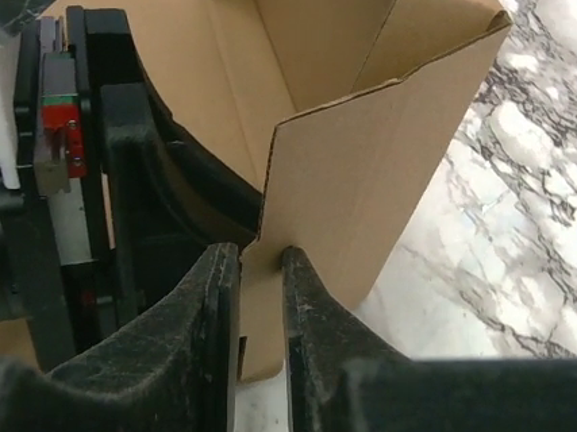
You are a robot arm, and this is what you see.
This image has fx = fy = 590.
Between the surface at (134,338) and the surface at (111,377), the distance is 1.8 centimetres.
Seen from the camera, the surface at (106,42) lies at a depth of 15.8 centimetres.
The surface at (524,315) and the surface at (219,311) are 15.6 centimetres apart.
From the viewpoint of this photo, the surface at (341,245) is 16.5 centimetres away.
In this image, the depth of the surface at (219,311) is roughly 10.8 centimetres.
